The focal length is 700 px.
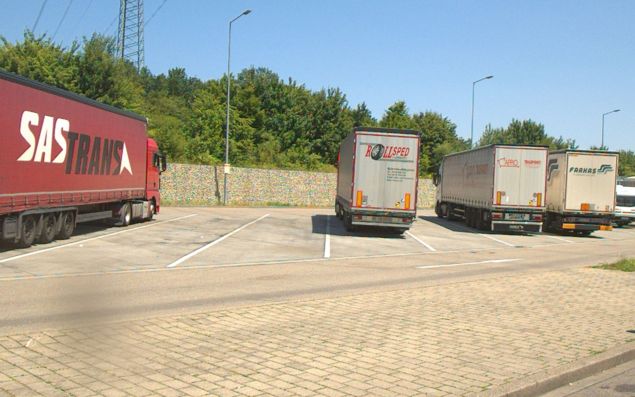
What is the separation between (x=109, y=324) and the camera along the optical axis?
285 inches

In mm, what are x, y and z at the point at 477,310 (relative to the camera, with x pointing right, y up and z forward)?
(2125, -1414, 9174)

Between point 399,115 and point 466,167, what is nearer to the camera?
point 466,167

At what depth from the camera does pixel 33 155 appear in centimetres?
1774

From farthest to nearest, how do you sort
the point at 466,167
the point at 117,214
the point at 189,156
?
the point at 189,156, the point at 466,167, the point at 117,214

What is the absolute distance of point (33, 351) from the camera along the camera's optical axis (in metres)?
6.26

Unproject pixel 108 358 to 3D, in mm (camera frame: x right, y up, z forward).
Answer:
(-1782, -1299, 5988)

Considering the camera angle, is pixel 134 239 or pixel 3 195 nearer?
pixel 3 195

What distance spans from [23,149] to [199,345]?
40.5 ft

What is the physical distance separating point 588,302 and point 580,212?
24.3 m

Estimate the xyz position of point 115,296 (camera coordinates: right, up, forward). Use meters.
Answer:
(-3.05, -1.41, 10.67)

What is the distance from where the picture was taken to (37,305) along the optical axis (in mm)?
9629

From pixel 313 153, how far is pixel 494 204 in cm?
2746

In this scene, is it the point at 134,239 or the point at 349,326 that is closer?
the point at 349,326

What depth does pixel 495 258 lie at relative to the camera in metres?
19.1

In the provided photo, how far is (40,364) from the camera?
19.3ft

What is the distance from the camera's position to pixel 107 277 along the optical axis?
13.4 meters

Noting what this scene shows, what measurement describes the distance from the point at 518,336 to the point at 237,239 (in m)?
16.3

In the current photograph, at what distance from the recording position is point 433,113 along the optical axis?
74.9 metres

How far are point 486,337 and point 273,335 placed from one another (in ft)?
7.46

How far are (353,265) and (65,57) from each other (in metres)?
34.2

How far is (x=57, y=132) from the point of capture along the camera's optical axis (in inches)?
754

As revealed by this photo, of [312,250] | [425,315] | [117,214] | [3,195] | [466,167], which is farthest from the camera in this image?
[466,167]
